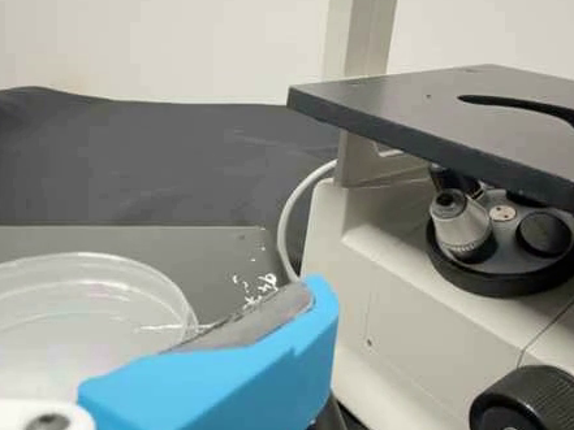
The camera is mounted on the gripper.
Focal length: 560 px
| sensor-to-pixel 152,82 distance | 944 millimeters |
| pixel 452,50 observed depth | 901 millimeters |
| range to pixel 365,47 | 360 millimeters |
| pixel 107,194 depth | 585 millimeters |
